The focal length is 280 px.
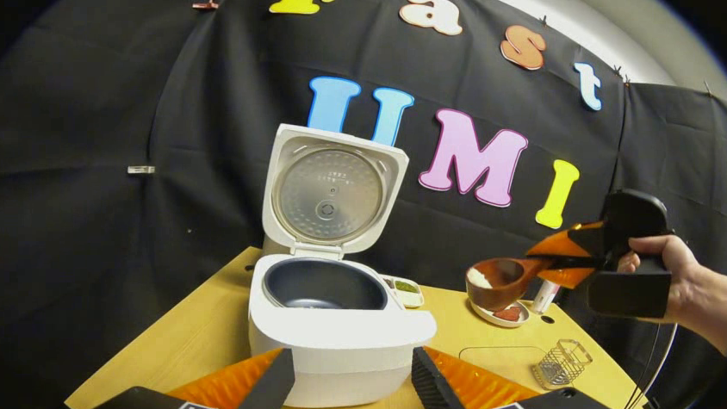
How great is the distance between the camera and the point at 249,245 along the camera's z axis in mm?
875

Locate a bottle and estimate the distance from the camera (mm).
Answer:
(545, 294), 725 mm

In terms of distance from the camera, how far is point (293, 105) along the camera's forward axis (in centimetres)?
79.1

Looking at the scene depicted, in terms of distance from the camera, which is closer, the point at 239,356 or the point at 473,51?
the point at 239,356

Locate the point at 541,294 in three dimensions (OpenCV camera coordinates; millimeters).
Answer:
(605, 326, 739)

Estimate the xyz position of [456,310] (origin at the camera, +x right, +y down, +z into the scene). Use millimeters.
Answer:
(270, 335, 697)

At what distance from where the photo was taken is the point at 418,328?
0.292 m

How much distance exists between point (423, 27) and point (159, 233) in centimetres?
119.8

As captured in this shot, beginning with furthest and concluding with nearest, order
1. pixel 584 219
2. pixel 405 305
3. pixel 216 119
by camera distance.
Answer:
1. pixel 584 219
2. pixel 216 119
3. pixel 405 305

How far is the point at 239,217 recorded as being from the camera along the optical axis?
84.7 centimetres

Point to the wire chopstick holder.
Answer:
[562,362]

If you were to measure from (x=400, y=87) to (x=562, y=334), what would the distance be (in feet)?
3.368

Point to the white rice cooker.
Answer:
(341, 332)

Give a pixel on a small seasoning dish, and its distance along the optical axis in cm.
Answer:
[405,289], 74.8 cm

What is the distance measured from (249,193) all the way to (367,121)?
447 millimetres

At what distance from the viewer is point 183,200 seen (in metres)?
0.774

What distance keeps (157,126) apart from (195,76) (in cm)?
22.7

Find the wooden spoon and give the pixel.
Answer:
[500, 281]

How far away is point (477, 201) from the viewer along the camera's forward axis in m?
0.868

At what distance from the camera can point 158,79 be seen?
605 mm

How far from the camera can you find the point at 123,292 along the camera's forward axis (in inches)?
23.89

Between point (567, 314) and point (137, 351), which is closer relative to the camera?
point (137, 351)
